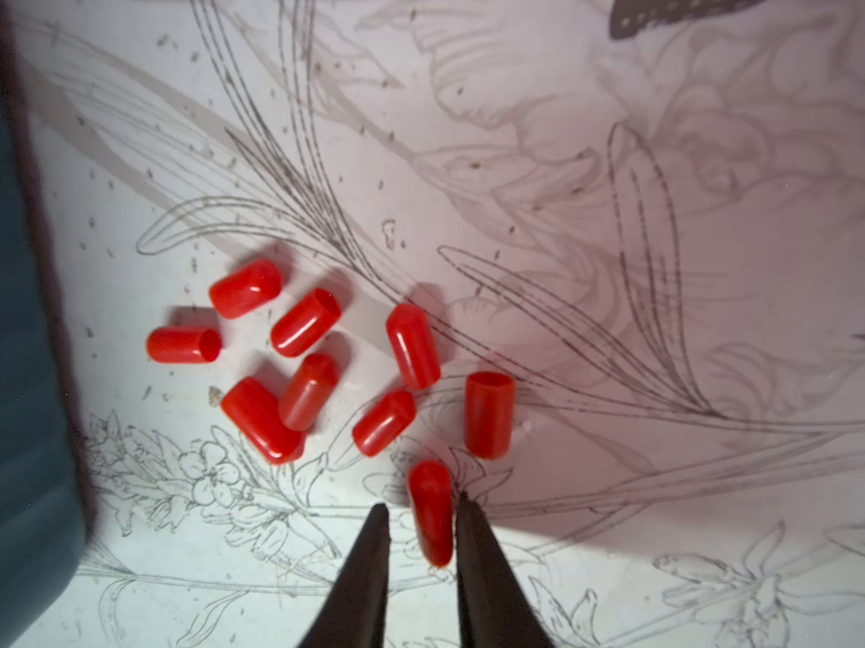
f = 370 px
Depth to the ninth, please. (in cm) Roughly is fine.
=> 9 cm
